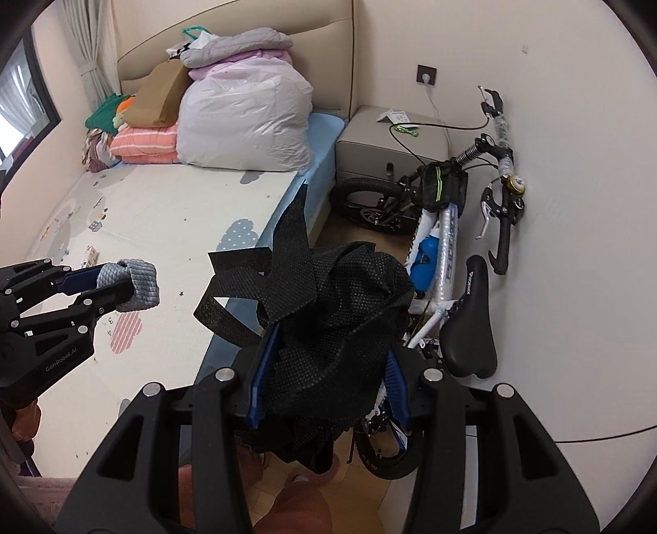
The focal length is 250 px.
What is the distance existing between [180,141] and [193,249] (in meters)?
0.456

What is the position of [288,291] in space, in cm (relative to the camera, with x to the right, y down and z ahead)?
(-1.7, 1.1, 10.6)

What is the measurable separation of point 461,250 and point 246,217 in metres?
0.655

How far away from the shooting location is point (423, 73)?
0.801 metres

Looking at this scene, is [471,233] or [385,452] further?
[471,233]

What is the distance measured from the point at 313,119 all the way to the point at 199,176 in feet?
1.732

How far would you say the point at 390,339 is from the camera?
10.2cm

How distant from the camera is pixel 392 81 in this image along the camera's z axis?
0.891 metres

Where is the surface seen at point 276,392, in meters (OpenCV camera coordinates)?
(-0.020, 0.050, 0.089)

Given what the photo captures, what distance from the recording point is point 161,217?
0.684 m

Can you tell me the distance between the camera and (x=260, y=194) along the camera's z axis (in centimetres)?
69.7

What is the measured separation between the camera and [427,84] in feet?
2.751

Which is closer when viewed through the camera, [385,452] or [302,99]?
[385,452]

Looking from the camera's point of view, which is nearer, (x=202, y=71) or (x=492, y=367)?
(x=492, y=367)

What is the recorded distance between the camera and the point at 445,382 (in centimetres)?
6.9

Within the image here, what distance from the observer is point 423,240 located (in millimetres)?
636

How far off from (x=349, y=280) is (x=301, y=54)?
3.538 feet
